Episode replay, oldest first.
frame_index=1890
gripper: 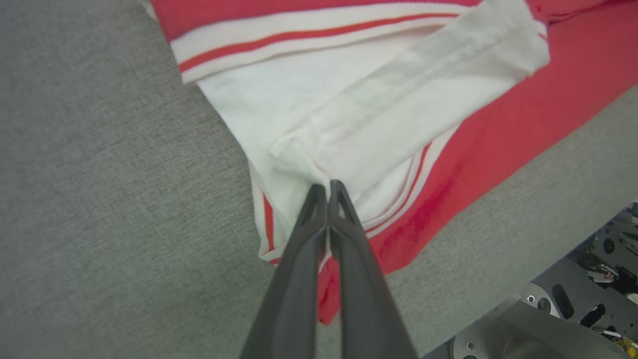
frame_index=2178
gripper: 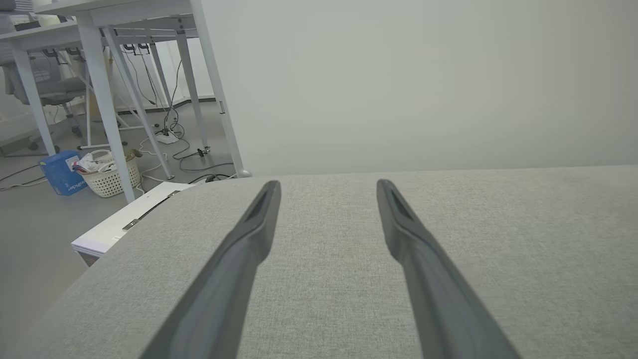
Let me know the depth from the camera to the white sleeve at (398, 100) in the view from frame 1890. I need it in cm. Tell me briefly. Around 11.3 centimeters.
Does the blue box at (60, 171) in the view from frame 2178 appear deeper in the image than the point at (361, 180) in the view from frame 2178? yes
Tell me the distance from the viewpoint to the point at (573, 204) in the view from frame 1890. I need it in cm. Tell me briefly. Looks like 14.9 centimeters.
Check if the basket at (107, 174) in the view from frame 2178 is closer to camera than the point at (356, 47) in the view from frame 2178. no
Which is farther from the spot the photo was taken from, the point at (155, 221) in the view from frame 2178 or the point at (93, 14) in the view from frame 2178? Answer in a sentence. My answer is the point at (93, 14) in the view from frame 2178.
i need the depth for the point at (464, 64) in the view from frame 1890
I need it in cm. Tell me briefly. Depth: 11.1 centimeters.
